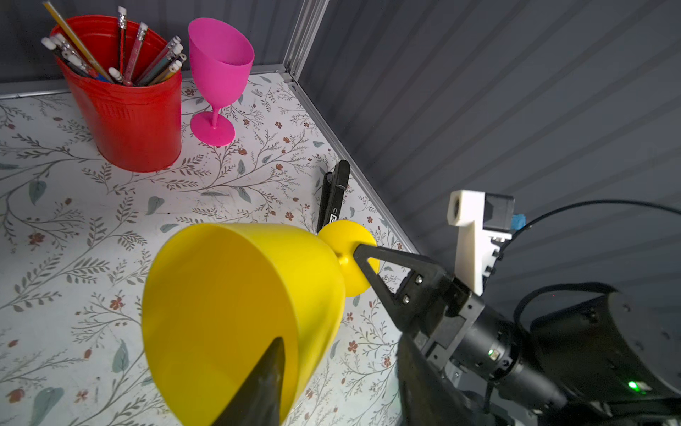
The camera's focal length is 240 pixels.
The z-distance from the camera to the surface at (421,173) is 56.8 centimeters.
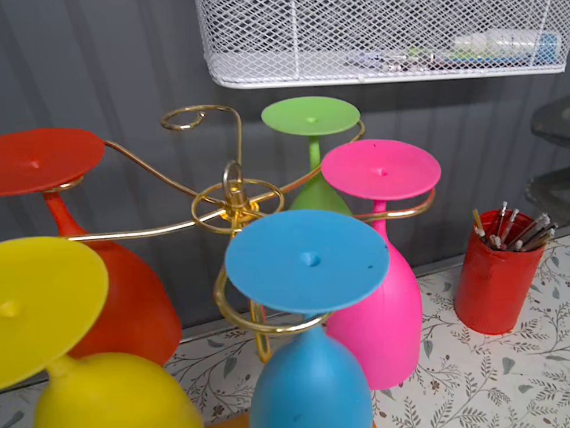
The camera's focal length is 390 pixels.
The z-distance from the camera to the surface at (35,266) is 21.3 centimeters.
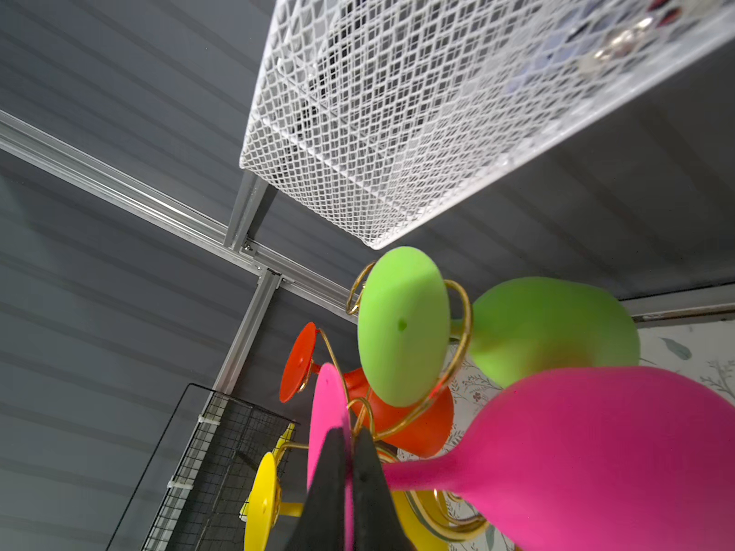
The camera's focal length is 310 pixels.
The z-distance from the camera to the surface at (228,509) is 49.4 centimeters.
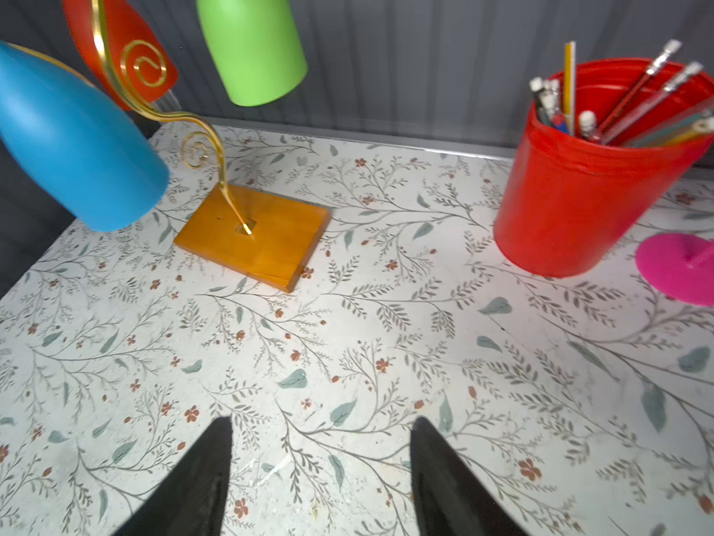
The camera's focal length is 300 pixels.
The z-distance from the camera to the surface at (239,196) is 44.7 centimeters.
